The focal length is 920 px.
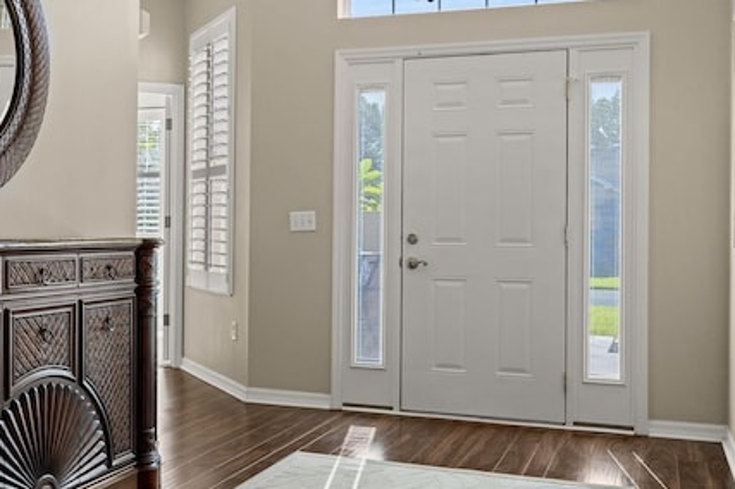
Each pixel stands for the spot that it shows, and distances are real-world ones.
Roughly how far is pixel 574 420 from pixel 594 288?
2.38ft

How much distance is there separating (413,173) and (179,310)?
2430 millimetres

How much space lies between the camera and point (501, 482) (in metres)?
3.93

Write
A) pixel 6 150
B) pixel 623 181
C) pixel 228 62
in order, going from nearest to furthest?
pixel 6 150 < pixel 623 181 < pixel 228 62

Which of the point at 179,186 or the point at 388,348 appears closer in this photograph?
the point at 388,348

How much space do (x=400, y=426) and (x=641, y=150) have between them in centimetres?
195

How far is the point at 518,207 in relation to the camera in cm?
514

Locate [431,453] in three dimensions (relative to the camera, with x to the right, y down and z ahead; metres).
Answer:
(0.30, 1.00, 4.43)

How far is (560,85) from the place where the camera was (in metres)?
5.07

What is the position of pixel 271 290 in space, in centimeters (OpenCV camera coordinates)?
(-59, 28, 560)

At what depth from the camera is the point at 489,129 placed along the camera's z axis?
5.17m

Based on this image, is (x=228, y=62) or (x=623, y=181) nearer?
(x=623, y=181)

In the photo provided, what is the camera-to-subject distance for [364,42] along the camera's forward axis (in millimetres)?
5392

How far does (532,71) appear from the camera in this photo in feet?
16.8

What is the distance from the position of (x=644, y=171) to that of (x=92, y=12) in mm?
2919

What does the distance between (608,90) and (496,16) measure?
741mm

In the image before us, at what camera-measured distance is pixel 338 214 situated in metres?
5.44

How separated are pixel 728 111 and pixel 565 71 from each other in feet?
2.77

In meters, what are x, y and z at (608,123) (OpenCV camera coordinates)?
(1.29, -0.65, 5.02)

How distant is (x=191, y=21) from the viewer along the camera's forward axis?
6.54 metres

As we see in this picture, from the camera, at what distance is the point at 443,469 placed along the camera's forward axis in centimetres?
413

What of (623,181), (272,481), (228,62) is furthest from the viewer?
(228,62)

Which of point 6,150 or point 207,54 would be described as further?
point 207,54
